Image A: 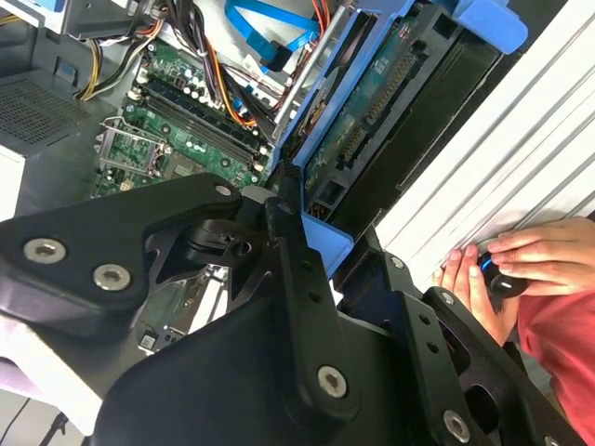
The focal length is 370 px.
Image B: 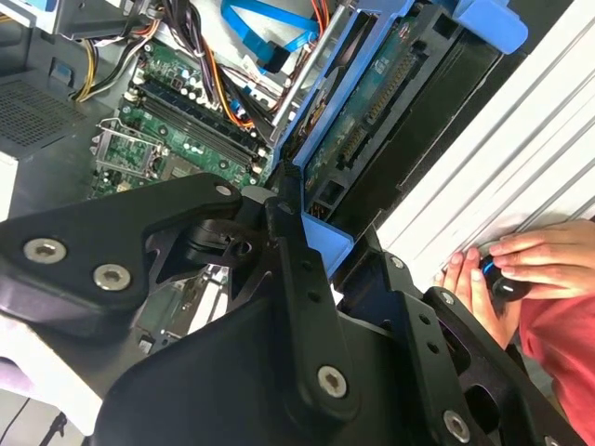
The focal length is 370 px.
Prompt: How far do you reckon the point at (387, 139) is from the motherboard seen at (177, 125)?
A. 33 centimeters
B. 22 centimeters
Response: A

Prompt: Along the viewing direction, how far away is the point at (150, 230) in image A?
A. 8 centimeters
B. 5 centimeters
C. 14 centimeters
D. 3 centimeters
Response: A

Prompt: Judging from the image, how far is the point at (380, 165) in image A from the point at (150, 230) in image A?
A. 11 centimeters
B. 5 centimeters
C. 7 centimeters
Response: C

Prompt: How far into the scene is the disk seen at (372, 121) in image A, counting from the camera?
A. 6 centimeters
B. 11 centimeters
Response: B

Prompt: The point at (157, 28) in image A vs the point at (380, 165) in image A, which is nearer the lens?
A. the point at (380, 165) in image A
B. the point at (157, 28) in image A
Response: A

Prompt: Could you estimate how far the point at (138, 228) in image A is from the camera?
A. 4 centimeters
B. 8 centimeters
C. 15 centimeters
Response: B

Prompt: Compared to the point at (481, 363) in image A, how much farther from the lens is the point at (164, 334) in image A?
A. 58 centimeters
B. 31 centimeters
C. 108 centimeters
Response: B

